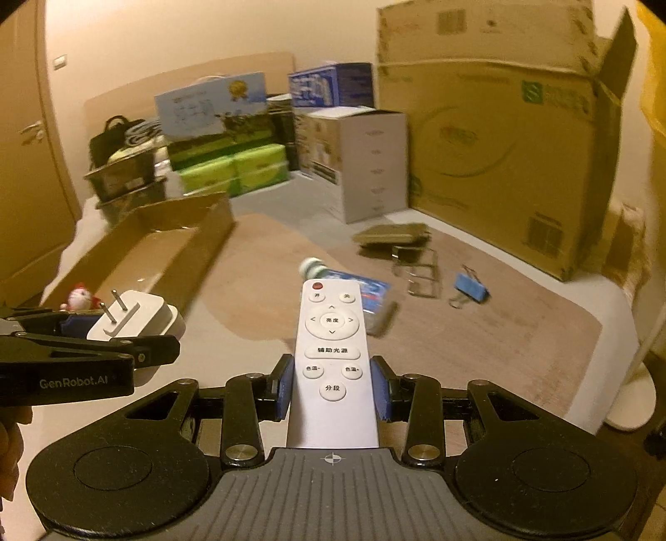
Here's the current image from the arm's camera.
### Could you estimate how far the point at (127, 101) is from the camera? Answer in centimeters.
121.6

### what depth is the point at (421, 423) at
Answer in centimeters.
6.9

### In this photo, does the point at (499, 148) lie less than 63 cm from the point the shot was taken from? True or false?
True

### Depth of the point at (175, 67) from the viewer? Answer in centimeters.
129.9

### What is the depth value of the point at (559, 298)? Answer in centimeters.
32.0

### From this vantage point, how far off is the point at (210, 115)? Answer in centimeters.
62.4

